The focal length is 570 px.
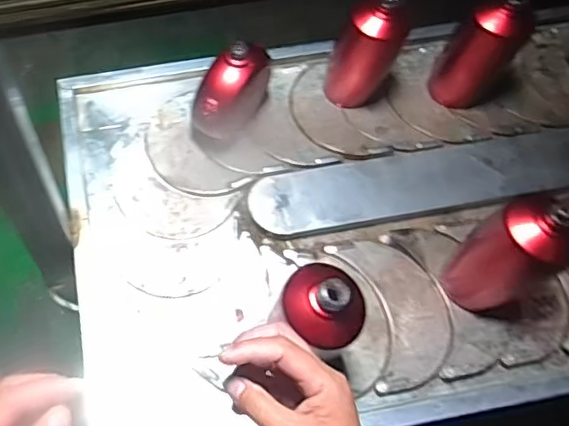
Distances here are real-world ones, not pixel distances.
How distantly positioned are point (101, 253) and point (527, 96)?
2.212 feet

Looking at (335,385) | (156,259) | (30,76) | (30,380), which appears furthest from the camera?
(30,76)

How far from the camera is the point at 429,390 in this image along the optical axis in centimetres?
72.9

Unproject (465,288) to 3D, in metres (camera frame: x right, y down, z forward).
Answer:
(0.209, 0.085, 0.785)

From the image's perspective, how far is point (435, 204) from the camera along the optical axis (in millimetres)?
813

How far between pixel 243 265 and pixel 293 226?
0.083 meters

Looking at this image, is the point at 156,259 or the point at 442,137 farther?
the point at 442,137

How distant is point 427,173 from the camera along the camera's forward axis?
82.0 cm

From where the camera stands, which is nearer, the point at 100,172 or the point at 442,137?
the point at 100,172

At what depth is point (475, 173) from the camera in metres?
0.832

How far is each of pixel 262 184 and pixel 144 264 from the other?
18.9 centimetres

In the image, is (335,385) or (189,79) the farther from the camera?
(189,79)

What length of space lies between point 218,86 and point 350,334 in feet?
1.116

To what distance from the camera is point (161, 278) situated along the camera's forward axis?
718mm

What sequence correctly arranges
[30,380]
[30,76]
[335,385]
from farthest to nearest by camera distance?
[30,76] → [335,385] → [30,380]

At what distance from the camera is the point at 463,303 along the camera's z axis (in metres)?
0.786

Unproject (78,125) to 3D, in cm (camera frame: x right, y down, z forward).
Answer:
(-29.9, -12.4, 77.9)

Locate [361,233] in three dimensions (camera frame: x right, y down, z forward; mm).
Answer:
(94, 22, 808)

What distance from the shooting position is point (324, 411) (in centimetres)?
40.6

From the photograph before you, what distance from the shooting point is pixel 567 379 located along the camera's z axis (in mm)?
741

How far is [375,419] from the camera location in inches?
26.94

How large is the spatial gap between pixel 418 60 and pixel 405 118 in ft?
0.363

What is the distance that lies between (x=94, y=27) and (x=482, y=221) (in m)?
1.209
